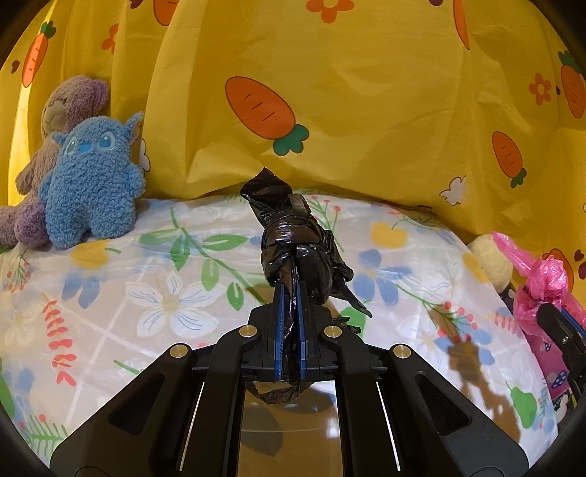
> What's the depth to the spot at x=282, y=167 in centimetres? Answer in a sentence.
Looking through the camera, the spot at x=282, y=167 is about 37.9 centimeters away.
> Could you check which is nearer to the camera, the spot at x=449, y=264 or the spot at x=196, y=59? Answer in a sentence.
From the camera's viewpoint, the closer of the spot at x=449, y=264 and the spot at x=196, y=59 is the spot at x=196, y=59.
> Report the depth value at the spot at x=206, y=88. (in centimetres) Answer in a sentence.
The distance from the camera to the spot at x=206, y=88 is 25.0 centimeters.
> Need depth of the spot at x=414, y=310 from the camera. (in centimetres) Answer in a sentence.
In camera coordinates, the spot at x=414, y=310 has a depth of 22.4 centimeters.
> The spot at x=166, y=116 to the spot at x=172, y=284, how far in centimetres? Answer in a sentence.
From the spot at x=166, y=116 to the spot at x=172, y=284 it is 21.3 centimeters.
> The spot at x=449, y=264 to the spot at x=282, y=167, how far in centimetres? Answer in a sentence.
The spot at x=449, y=264 and the spot at x=282, y=167 sit about 32.3 centimeters from each other.
